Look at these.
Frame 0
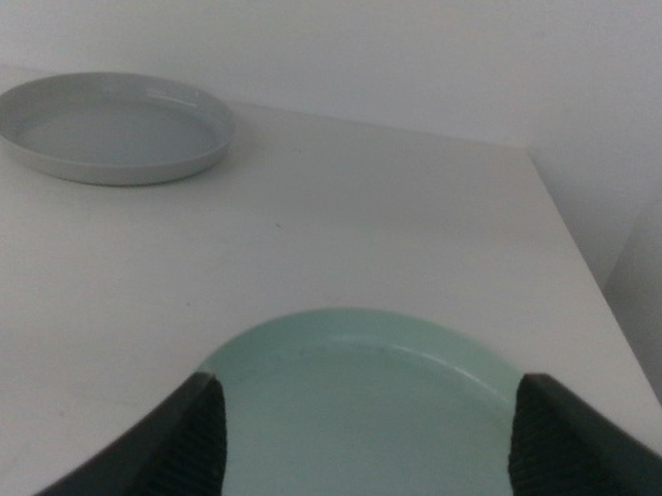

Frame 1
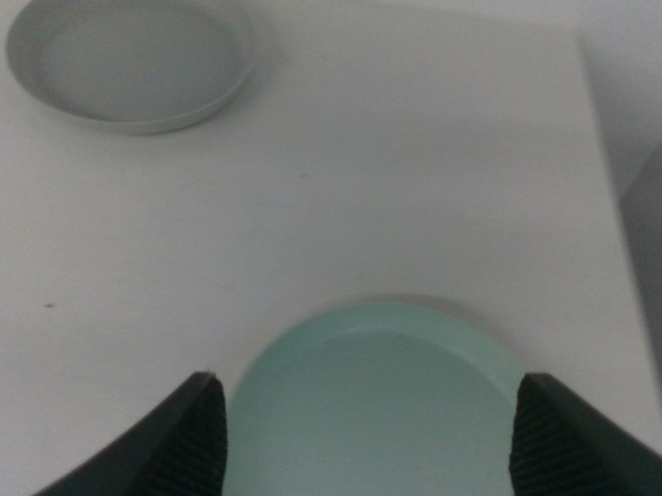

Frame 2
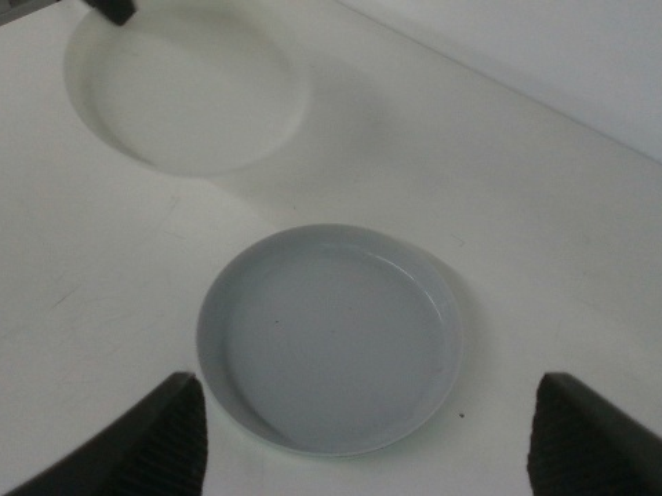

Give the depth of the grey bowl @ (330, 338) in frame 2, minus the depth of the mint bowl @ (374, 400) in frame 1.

8.5 cm

